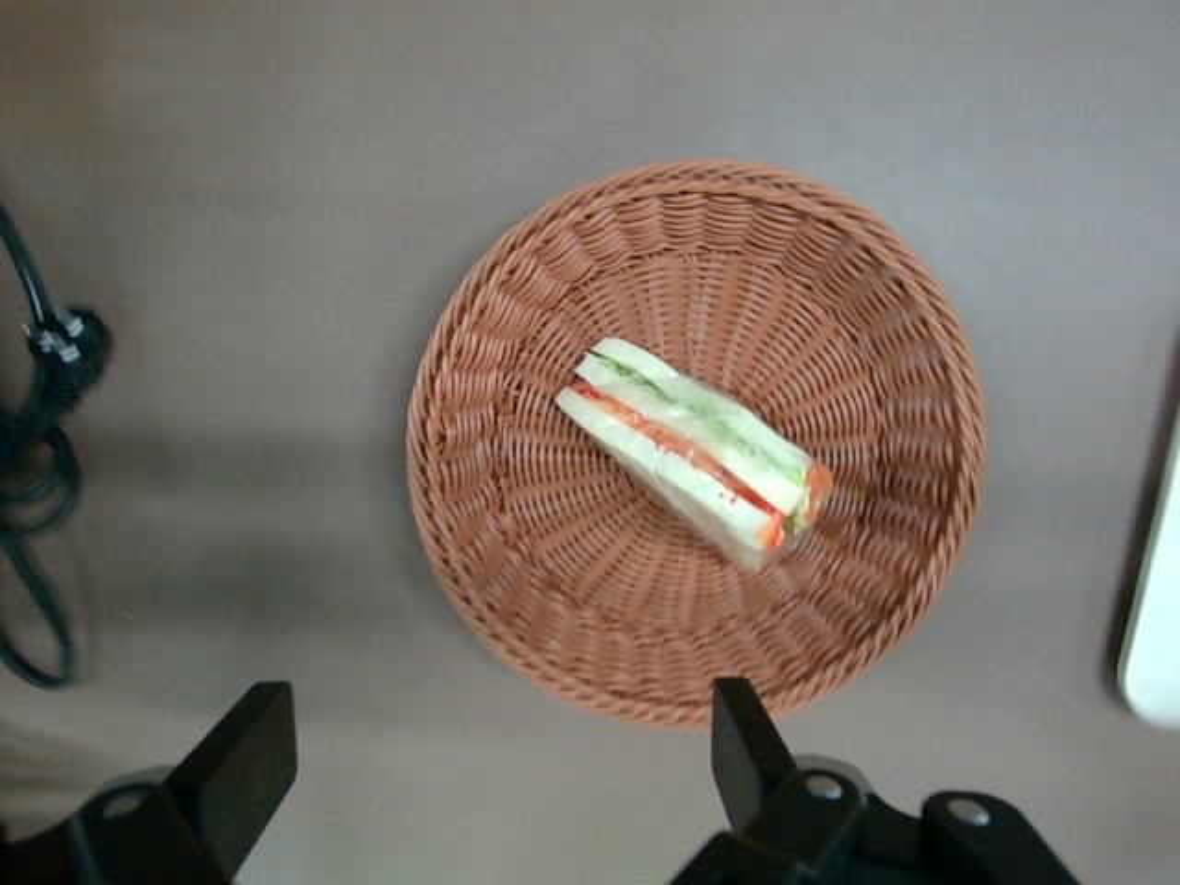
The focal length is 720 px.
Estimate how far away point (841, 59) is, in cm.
37.5
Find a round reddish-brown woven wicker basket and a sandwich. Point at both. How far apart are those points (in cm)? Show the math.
Round reddish-brown woven wicker basket: at (743, 271), depth ~ 38.6 cm
Sandwich: at (743, 483), depth ~ 29.8 cm
Gap across the image ~ 11.2 cm
Depth gap = 38.6 - 29.8 = 8.8 cm
Straight-line distance = sqrt(gap across the image**2 + depth gap**2) = sqrt(11.2**2 + 8.8**2) = 14.2 cm
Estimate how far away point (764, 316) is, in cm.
38.7
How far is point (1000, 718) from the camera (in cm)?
45.3
